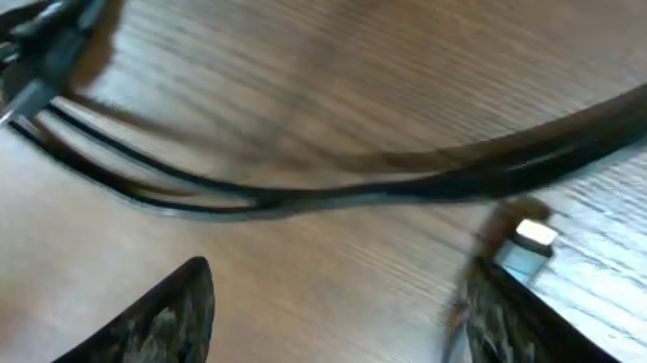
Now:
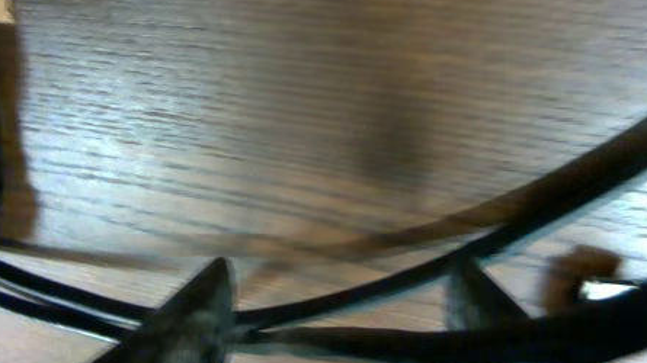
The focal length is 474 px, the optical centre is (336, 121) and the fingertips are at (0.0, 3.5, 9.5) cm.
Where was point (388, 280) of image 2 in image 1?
[378, 186]
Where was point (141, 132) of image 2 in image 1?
[228, 22]
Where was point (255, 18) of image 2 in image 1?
out of view
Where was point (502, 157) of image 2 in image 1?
[494, 111]
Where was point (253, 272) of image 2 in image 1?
[273, 164]
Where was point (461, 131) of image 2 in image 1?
[472, 83]
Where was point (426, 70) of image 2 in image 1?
[463, 30]
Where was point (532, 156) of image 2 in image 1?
[515, 115]
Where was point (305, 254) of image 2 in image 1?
[319, 156]
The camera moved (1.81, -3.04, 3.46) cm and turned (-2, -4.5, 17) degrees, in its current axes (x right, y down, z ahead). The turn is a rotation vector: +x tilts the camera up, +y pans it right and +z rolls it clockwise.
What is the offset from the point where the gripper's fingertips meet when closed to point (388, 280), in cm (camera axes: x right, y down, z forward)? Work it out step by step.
Match in image 1: (378, 186)
Lens distortion: small
With the camera's turn undone = (378, 186) rotated by (2, 4.5, -17) degrees = (430, 149)
Disparity in y = 149 - 280 = -131 px
Pixels from centre = 149 - 121 = 28 px
Depth = (focal length × move down - pixels from centre × move ahead) / disparity = (474 × (-3.04) - 28 × 3.46) / (-131) = (-1440.96 - 96.88) / (-131) = -1537.84 / (-131) = 11.7 cm
Right of the camera = (x - centre x) × depth / focal length = (388 - 336) × 11.7 / 474 = 1.3 cm
Down from the camera = (y - centre y) × depth / focal length = (280 - 121) × 11.7 / 474 = 3.9 cm
Offset = (right, down, depth) - fingertips = (1.3, 3.9, 11.7) - (0.0, 3.5, 9.5) = (1.3, 0.4, 2.2) cm
Would closing now pinch that exact spot? no
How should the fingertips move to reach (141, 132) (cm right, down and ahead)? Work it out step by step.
Match in image 1: (228, 22)
Lens distortion: small
With the camera's turn undone = (228, 22) rotated by (2, 4.5, -17) degrees = (239, 37)
Disparity in x = 239 - 141 = 98 px
Pixels from centre = 239 - 336 = -97 px
Depth = (focal length × move right - pixels from centre × move ahead) / disparity = (474 × 1.81 - (-97) × 3.46) / 98 = (857.94 - (-335.62)) / 98 = 1193.56 / 98 = 12.2 cm
Right of the camera = (x - centre x) × depth / focal length = (141 - 336) × 12.2 / 474 = -5.0 cm
Down from the camera = (y - centre y) × depth / focal length = (132 - 121) × 12.2 / 474 = 0.3 cm
Offset = (right, down, depth) - fingertips = (-5.0, 0.3, 12.2) - (0.0, 3.5, 9.5) = (-5.0, -3.2, 2.7) cm
Would closing now pinch that exact spot? no
